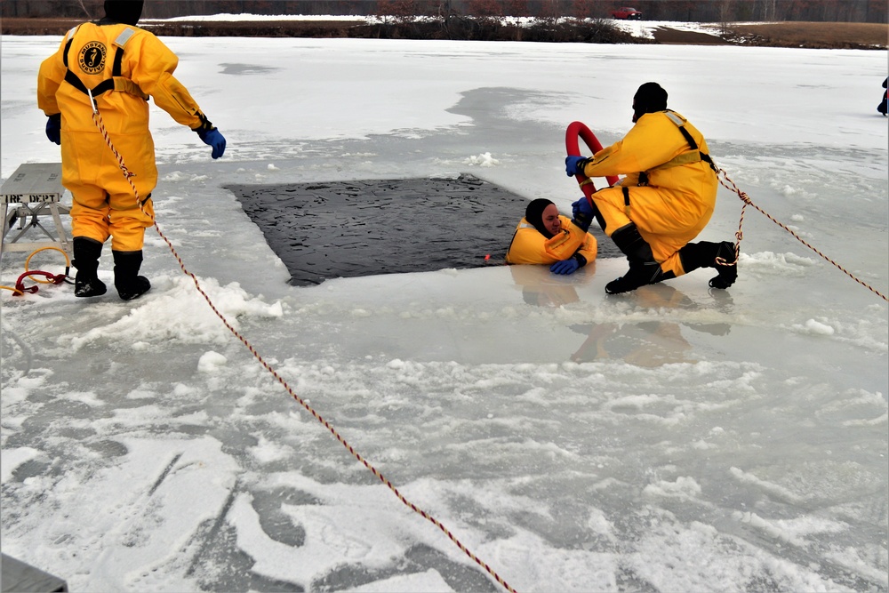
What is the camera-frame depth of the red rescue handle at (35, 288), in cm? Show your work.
Edges: (15, 283), (66, 277)
Real size parallel to the image plane ≈ 26.0 cm
Apparent size = sqrt((66 - 15)^2 + (283 - 277)^2) = 51 px
Focal length ≈ 770 px
Distance = focal length * real size / apparent size = 770 * 26.0 / 51 = 392.5 cm
